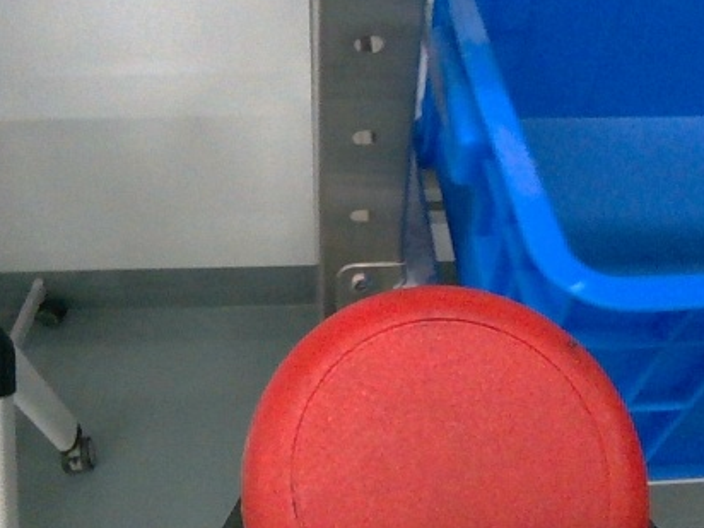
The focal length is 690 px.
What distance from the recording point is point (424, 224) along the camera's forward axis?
0.433 meters

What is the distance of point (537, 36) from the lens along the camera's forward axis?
0.498 meters

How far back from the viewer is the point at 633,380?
271mm

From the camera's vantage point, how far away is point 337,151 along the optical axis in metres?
0.355

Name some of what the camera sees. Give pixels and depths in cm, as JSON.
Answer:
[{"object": "red button", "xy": [445, 477], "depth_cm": 6.1}]

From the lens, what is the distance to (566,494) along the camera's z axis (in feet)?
0.200

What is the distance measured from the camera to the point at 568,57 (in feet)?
1.683

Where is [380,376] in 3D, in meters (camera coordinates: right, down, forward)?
(0.003, 0.010, 0.064)

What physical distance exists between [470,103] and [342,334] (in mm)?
274

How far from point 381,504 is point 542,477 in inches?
0.57

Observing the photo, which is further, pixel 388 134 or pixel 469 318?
pixel 388 134

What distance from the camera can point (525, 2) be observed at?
18.84 inches

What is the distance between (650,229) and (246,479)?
1.563 ft

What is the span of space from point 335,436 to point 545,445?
1.9 cm

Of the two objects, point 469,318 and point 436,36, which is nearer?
point 469,318

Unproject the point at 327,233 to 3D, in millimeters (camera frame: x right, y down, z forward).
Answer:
(-14, -17, 400)

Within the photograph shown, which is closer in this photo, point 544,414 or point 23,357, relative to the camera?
point 544,414

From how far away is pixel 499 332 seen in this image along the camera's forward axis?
0.066 m
